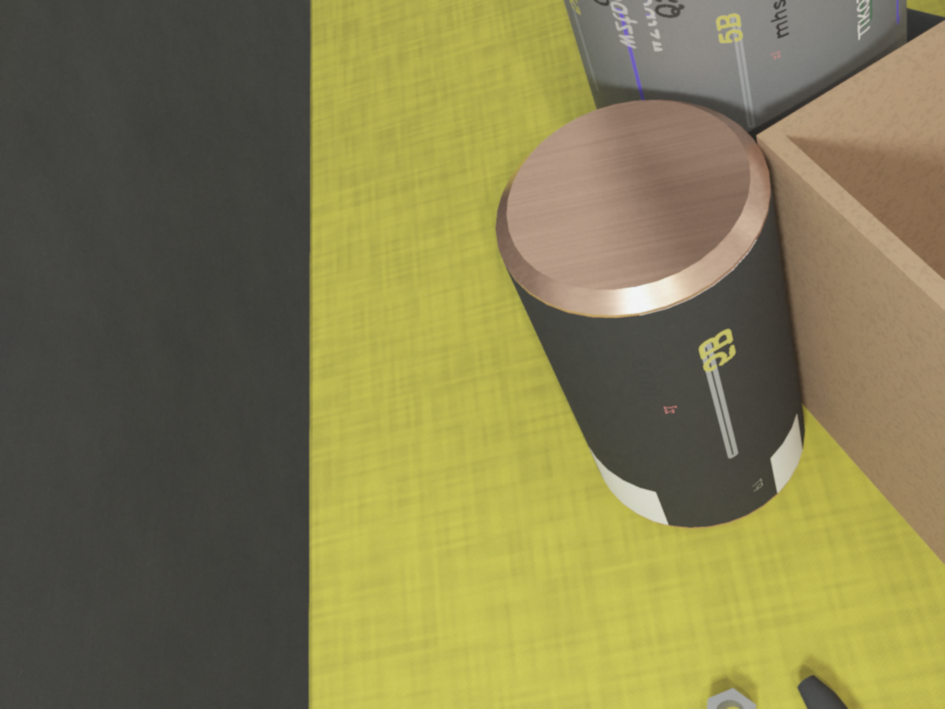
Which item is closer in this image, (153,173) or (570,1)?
(570,1)

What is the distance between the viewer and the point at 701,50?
0.889ft

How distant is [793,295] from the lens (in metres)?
0.31

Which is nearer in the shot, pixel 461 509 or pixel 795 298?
pixel 795 298

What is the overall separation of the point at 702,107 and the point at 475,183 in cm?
18.7

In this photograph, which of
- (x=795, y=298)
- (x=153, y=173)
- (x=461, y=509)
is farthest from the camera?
(x=153, y=173)

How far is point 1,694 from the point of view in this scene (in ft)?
1.51

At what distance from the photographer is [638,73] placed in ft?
0.94

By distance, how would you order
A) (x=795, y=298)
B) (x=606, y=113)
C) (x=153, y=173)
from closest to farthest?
(x=606, y=113) < (x=795, y=298) < (x=153, y=173)

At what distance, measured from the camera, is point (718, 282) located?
253 millimetres

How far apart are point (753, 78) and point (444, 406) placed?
0.560ft

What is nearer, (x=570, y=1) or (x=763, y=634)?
(x=570, y=1)

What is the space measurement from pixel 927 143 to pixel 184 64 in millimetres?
626

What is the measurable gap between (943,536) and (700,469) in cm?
6.7

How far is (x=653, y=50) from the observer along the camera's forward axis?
276 millimetres

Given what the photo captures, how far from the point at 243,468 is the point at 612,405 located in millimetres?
487

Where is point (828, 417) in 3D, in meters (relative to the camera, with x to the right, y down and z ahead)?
(0.107, 0.019, 0.343)

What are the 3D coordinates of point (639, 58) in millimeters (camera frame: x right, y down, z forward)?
(41, -73, 282)

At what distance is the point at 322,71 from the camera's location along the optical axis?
1.728 feet

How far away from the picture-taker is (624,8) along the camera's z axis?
270mm

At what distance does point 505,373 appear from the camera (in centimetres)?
40.2

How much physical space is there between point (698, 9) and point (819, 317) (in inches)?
3.49

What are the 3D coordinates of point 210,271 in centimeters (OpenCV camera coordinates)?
(-17.6, -5.6, 76.4)
